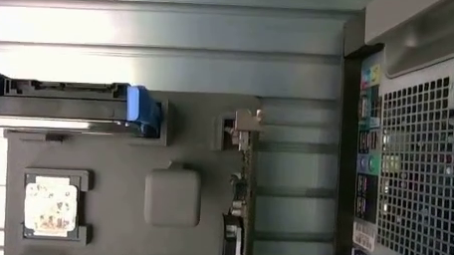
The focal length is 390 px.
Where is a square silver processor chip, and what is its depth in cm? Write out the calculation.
Location: (50, 195)
Opposite edges: (49, 236), (52, 178)
Span in pixels = sqrt((52 - 49)**2 + (236 - 178)**2) = 58 px
Physical span ~ 4.9 cm
Depth = focal length * physical span / span in pixels = 390 * 4.9 / 58 = 32.9 cm
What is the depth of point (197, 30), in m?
0.346
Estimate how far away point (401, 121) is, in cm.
26.6
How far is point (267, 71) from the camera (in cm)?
34.6
